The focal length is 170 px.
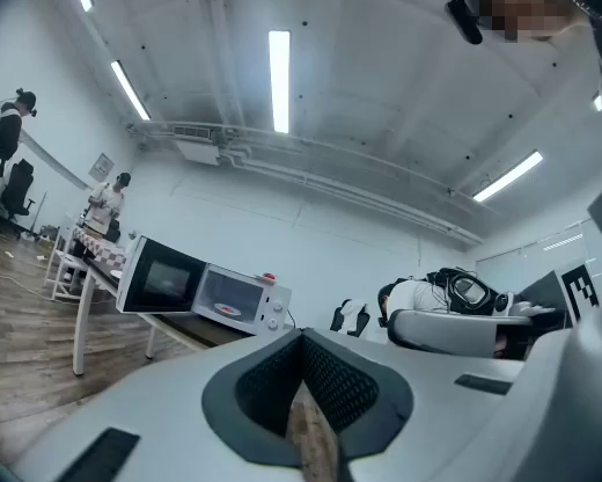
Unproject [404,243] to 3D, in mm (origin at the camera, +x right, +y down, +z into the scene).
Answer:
(1937, 59, 2981)

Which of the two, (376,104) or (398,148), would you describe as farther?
(398,148)

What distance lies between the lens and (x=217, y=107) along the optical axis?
2.21 meters

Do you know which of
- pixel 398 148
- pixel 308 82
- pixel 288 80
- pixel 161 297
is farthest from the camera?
pixel 398 148

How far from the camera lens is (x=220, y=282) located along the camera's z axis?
37.67 inches

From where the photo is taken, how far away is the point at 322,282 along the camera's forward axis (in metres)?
2.70

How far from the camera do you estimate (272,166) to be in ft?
8.65

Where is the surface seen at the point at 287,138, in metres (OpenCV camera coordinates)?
(-0.242, -1.824, 2.837)

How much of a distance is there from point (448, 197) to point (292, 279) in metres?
3.26

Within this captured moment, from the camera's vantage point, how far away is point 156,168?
3.08 metres

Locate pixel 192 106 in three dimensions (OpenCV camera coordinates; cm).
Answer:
(-192.7, -237.9, 234.1)

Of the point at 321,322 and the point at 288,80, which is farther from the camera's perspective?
the point at 321,322

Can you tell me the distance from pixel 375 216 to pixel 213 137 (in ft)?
10.53

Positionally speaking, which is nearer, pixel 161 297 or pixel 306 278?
pixel 161 297

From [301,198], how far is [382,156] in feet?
5.59

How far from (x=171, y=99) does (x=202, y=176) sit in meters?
1.61

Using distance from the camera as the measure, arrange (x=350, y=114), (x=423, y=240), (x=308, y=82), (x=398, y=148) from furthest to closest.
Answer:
(x=423, y=240) > (x=398, y=148) > (x=350, y=114) > (x=308, y=82)

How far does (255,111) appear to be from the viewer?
7.902 ft

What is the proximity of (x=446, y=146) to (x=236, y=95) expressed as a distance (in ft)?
11.32

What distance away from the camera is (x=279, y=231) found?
2.89m

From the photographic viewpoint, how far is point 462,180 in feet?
8.06

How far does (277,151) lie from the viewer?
110.89 inches

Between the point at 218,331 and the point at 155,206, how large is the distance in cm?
351.2
